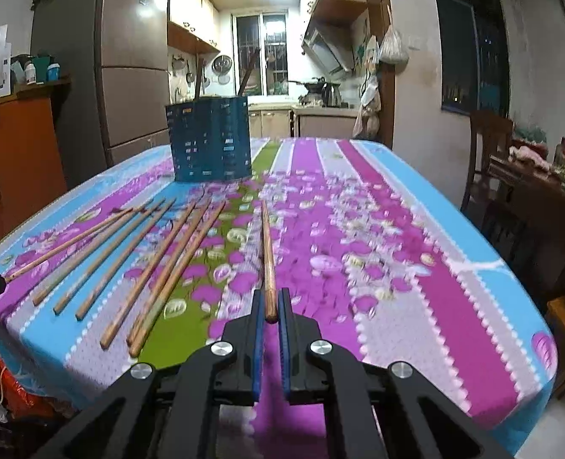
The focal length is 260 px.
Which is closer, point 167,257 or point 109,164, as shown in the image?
point 167,257

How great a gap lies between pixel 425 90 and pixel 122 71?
1665 millimetres

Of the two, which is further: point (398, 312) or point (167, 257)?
point (167, 257)

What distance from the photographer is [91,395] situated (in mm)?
102

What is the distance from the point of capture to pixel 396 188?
0.39 meters

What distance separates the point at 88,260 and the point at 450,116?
1.93 m

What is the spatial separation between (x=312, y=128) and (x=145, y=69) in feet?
3.76

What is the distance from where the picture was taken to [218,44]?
9.123 feet

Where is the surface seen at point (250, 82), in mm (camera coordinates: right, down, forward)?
(-434, -2102, 3259)

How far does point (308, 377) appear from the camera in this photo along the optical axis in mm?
65

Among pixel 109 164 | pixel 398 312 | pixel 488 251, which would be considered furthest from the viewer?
pixel 109 164

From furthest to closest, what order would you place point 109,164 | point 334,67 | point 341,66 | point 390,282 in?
1. point 334,67
2. point 341,66
3. point 109,164
4. point 390,282

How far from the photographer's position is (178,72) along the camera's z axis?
2475 millimetres

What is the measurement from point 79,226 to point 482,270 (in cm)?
51.3

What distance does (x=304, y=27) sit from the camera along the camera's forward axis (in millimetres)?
2086

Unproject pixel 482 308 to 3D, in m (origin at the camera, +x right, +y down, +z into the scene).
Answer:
(0.165, 0.063, 0.157)

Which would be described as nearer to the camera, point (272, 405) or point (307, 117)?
point (272, 405)

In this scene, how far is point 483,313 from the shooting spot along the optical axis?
0.502 ft

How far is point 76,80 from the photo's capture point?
69.5 centimetres

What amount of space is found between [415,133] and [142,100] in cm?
156.4

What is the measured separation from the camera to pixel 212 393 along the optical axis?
0.05 meters

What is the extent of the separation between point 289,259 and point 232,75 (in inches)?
144.30

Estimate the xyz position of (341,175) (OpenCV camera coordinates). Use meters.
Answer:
(0.103, -0.095, 0.438)
